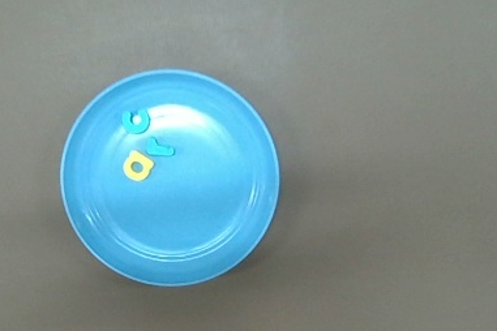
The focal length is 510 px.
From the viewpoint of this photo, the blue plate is 472mm away.
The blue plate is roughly 196mm across.
